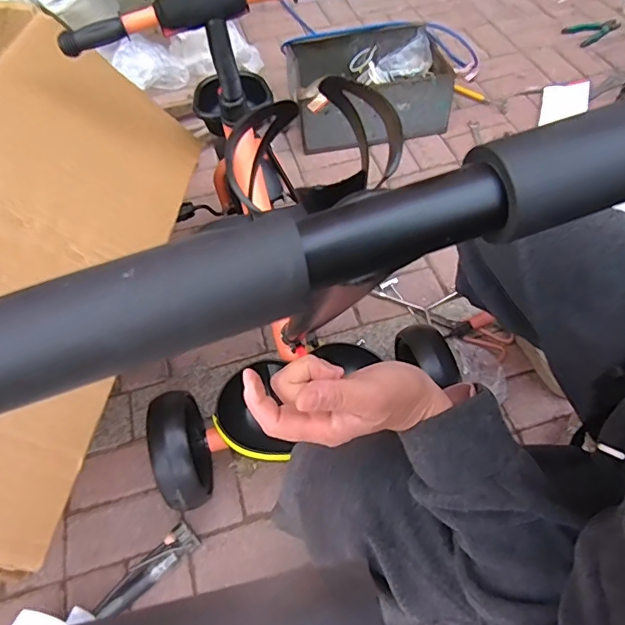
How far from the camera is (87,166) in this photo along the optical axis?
0.678 meters

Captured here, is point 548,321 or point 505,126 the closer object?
point 548,321

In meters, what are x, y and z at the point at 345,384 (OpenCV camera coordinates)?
(0.021, 0.046, 0.320)

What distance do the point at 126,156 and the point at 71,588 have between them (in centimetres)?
68.1

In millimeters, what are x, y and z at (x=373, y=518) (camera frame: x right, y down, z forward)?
(48, 164, 399)

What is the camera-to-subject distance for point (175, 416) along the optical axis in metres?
0.763

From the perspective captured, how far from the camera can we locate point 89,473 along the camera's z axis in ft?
3.061

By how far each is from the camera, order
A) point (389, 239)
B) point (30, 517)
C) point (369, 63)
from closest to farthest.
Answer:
point (389, 239)
point (30, 517)
point (369, 63)

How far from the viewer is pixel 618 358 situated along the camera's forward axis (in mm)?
516

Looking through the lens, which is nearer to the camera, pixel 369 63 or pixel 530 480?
pixel 530 480

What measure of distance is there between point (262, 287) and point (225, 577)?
81.6cm

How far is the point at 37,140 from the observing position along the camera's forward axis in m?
0.628

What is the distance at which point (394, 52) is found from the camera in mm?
1344

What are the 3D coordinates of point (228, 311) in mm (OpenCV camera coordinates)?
(-19, 0, 115)

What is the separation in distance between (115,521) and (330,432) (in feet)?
2.299

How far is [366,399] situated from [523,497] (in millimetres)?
128

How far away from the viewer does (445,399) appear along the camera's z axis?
0.361m

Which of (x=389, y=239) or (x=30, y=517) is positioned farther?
(x=30, y=517)

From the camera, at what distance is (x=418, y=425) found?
1.169 ft

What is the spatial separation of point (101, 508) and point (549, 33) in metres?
1.675

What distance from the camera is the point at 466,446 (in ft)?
1.153

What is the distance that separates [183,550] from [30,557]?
343 mm

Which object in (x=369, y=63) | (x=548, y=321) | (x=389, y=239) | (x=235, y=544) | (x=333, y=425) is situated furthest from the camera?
(x=369, y=63)
